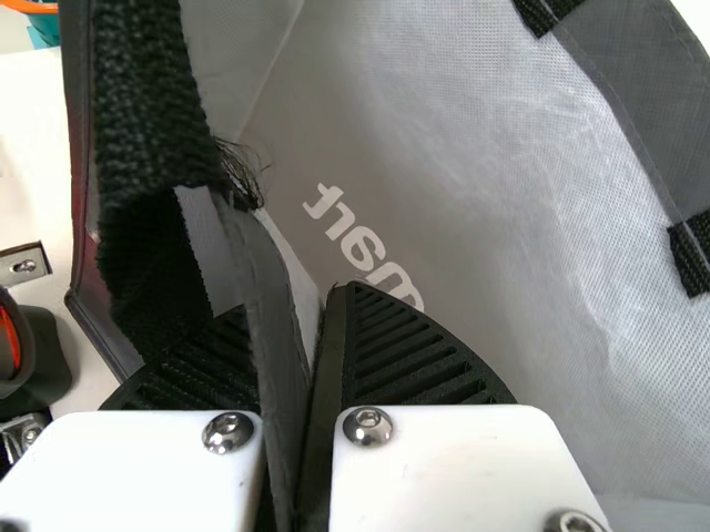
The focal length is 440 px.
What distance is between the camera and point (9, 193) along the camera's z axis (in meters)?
0.434

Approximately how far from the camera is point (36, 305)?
403 millimetres

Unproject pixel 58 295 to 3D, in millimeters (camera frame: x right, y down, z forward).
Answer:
(-284, 29, 411)

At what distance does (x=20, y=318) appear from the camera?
0.335 meters

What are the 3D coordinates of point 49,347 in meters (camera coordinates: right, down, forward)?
(-0.267, 0.072, 0.376)

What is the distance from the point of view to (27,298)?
404mm

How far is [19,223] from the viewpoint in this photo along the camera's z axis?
16.83 inches

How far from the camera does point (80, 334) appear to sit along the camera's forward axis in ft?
1.337

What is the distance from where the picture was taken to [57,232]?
43.4 centimetres

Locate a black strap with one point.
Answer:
[139,122]

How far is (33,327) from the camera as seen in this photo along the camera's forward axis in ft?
1.207
